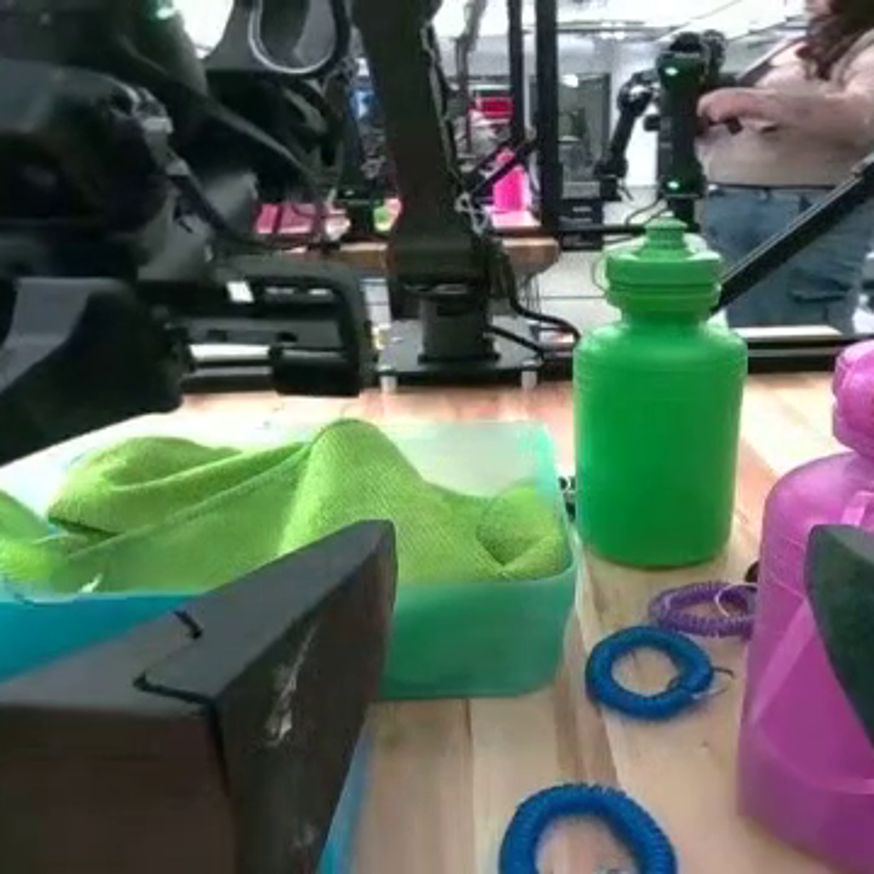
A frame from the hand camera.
A card covers exactly one half of the image, right or left. Which half must it be if the bottle at (663,362) is showing? -> Left.
After a quarter turn to the right, which edge would the lime-green cloth at (178,511) be closer to, the bottom or top? -> Top.
